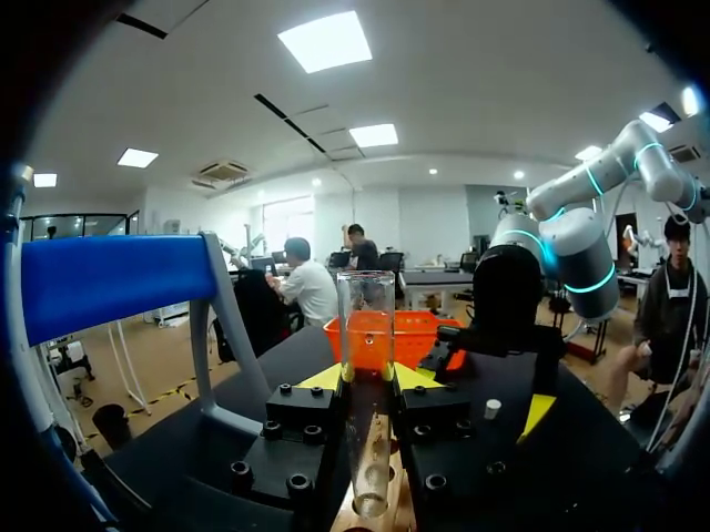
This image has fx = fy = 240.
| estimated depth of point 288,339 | 0.63 meters |
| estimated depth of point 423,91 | 1.80 meters |
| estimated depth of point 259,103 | 1.76 meters |
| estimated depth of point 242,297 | 1.16 meters |
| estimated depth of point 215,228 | 4.43 meters |
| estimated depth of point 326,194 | 5.35 meters |
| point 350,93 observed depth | 1.86 meters |
